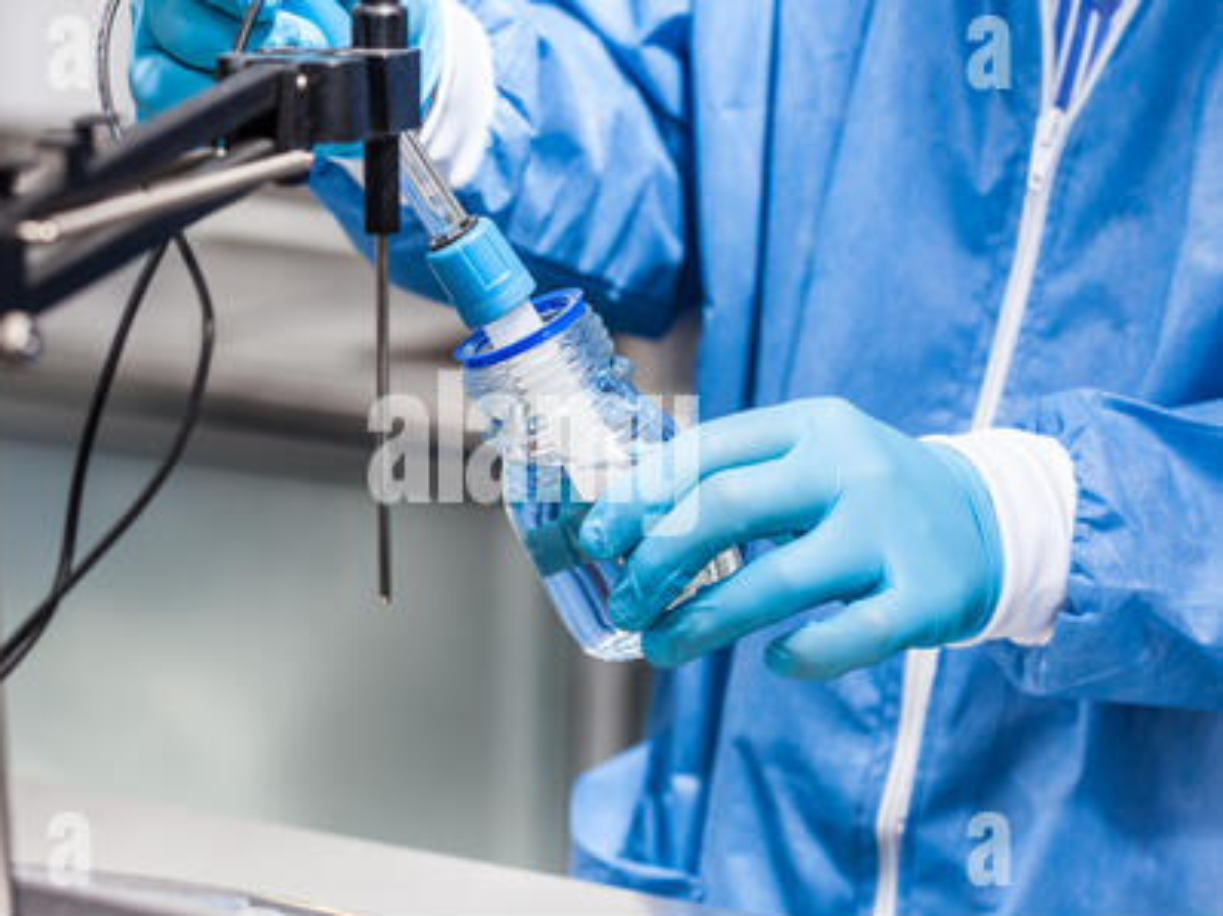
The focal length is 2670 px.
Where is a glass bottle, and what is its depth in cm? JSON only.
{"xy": [568, 454], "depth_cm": 101.0}
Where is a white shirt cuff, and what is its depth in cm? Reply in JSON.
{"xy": [1025, 528], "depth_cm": 106.9}
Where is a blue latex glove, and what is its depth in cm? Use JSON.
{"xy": [816, 528], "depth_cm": 104.2}
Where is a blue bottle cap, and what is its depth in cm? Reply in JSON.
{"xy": [482, 274], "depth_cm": 97.8}
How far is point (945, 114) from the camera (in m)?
1.196
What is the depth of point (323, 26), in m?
1.131
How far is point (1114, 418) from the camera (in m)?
1.071
